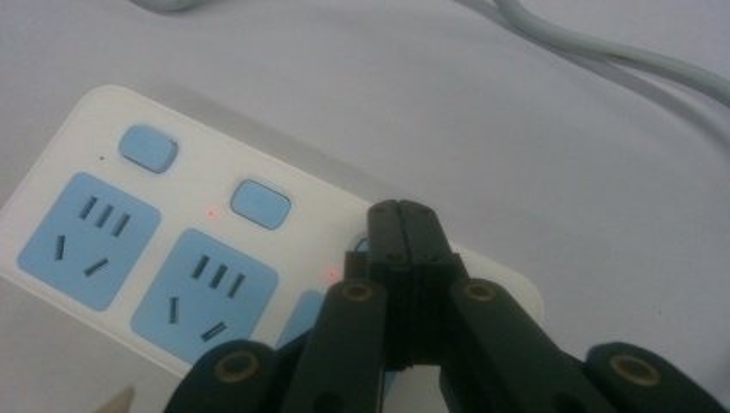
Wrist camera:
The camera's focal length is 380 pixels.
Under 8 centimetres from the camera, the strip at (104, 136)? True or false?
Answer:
False.
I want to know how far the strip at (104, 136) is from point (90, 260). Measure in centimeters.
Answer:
4.1 centimetres.
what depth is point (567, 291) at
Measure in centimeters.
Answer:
13.9 centimetres.
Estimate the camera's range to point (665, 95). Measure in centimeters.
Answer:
15.5 centimetres.
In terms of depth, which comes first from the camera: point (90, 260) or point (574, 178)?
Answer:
Point (90, 260).
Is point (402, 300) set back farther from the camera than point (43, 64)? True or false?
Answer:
False.
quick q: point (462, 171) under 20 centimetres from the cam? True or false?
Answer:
True.
